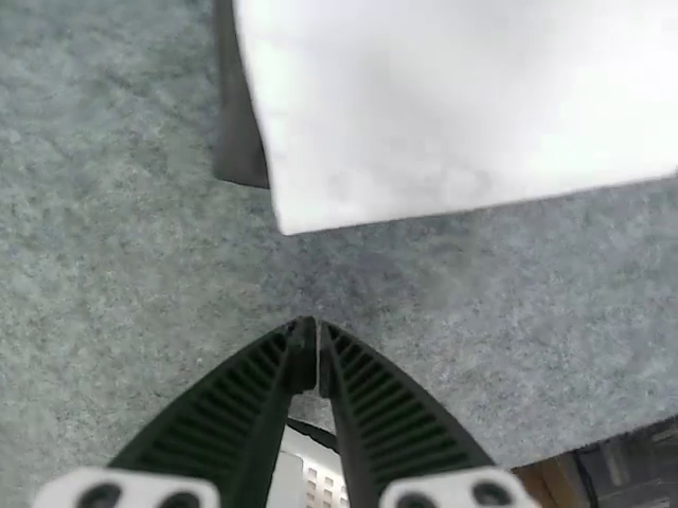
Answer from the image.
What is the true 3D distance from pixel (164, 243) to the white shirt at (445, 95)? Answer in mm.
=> About 149mm
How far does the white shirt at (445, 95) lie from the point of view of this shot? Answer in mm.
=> About 151mm
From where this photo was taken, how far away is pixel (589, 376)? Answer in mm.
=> About 254mm
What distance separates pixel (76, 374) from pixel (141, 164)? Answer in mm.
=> About 123mm
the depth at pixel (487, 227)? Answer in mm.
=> About 225mm
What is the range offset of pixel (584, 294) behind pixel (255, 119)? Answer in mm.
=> About 62mm
